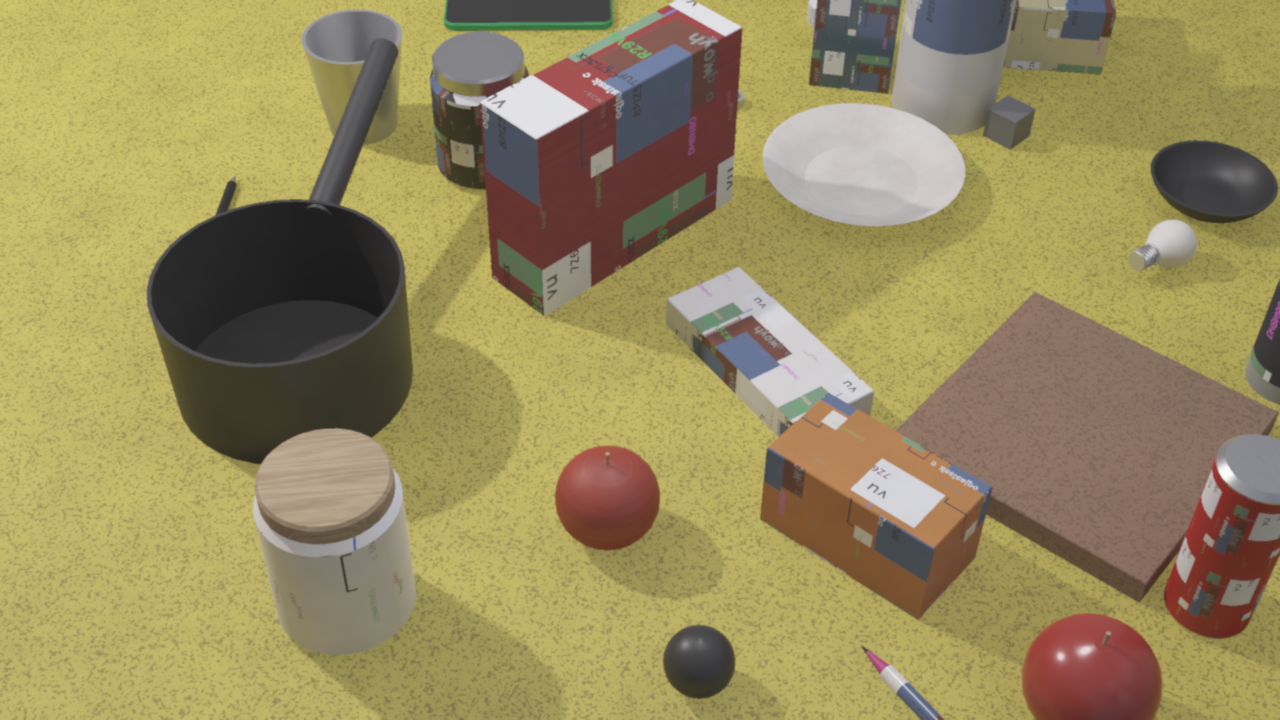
Which one is farther, camera-wise: the block located at (x=1009, y=122) or the box located at (x=610, y=152)?
The block.

Which one is farther, camera-wise: the spot at pixel (x=951, y=46) or the spot at pixel (x=1042, y=519)?
The spot at pixel (x=951, y=46).

Which one is farther, camera-wise: the spot at pixel (x=1148, y=709) or the pot located at (x=289, y=307)?
The pot located at (x=289, y=307).

Which one is farther, camera-wise: the spot at pixel (x=1083, y=580) or the plate located at (x=863, y=164)?
The plate located at (x=863, y=164).

Which one is farther, camera-wise: the spot at pixel (x=1166, y=403) or the spot at pixel (x=1238, y=704)?
The spot at pixel (x=1166, y=403).

